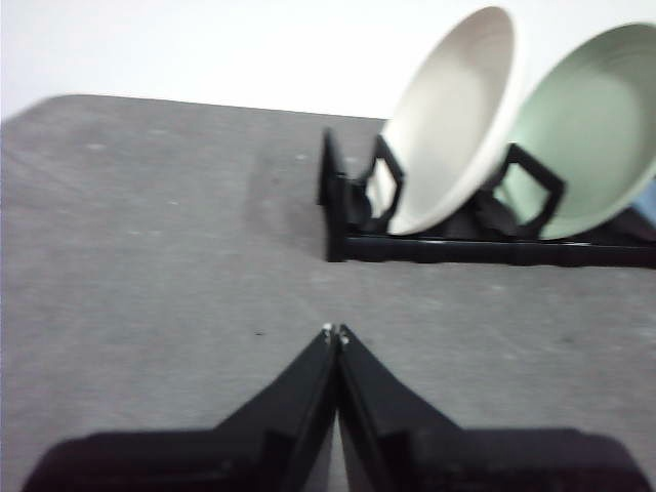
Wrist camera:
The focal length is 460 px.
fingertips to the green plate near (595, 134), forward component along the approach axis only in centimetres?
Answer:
32.1 cm along the approach axis.
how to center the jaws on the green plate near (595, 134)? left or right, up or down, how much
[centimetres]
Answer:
Slide 23.7 cm right and 1.8 cm up.
